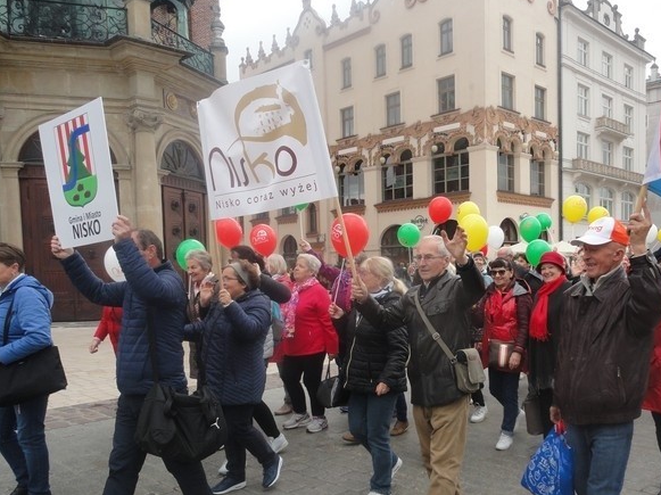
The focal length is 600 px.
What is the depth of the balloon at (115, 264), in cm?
641.2
